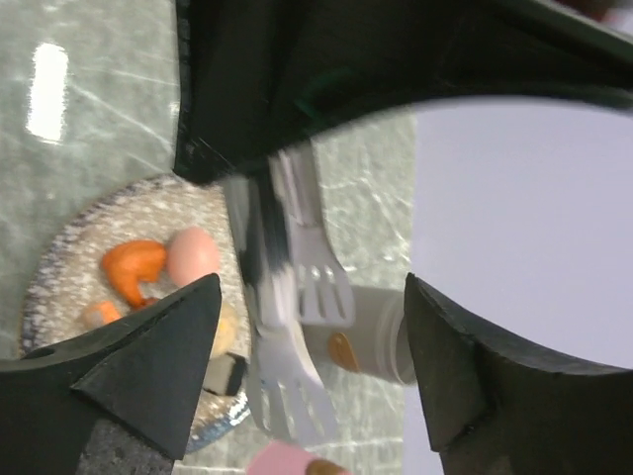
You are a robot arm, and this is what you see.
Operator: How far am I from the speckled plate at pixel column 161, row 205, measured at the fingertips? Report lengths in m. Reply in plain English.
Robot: Straight-line range from the fingertips to the speckled plate: 0.26 meters.
